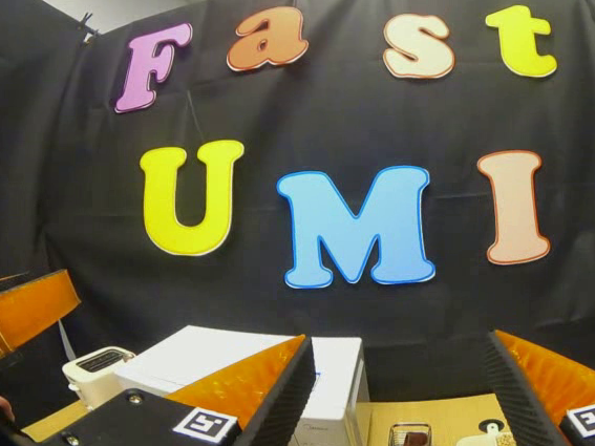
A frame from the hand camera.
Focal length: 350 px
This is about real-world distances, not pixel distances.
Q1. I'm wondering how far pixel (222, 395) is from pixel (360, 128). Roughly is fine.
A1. Roughly 746 mm.

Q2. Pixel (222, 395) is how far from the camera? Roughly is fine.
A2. About 102 mm.

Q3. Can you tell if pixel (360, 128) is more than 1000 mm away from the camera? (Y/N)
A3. N.

